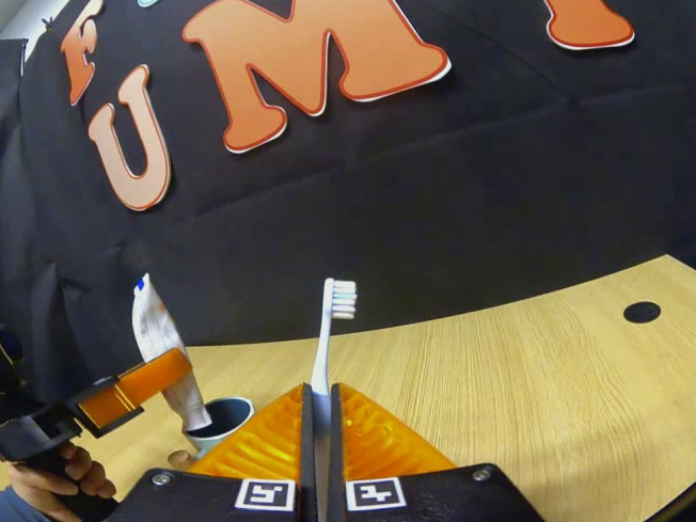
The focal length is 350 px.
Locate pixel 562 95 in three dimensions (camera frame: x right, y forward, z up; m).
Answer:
(0.274, 0.319, 0.224)

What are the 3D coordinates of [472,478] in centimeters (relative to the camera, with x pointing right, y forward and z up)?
(3.3, 6.6, -6.3)

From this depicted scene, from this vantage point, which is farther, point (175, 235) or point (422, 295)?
point (175, 235)

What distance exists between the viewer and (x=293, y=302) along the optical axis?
59.0 cm

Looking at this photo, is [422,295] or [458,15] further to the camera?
[422,295]

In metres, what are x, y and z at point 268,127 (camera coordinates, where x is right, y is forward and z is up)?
(-0.112, 0.450, 0.217)

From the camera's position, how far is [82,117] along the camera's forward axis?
0.57m

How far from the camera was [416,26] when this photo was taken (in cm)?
32.6

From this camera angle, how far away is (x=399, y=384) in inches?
15.41

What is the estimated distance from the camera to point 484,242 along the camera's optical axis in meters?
0.45

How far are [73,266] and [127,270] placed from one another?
234 mm

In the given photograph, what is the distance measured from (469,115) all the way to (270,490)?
0.44 metres

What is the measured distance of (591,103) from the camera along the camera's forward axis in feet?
1.01

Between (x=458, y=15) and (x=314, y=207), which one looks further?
(x=314, y=207)

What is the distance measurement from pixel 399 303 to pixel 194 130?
1.525ft

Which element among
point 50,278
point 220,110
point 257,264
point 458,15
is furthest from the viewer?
point 50,278

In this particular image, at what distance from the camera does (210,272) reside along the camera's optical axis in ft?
2.04

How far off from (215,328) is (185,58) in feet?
2.00

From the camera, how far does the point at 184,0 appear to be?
15.11 inches

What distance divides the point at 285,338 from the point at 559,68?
672 mm

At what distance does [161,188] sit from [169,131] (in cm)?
12.8

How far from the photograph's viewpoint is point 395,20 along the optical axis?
1.077ft

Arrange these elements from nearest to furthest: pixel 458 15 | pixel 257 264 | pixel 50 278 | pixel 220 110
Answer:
pixel 458 15 → pixel 220 110 → pixel 257 264 → pixel 50 278
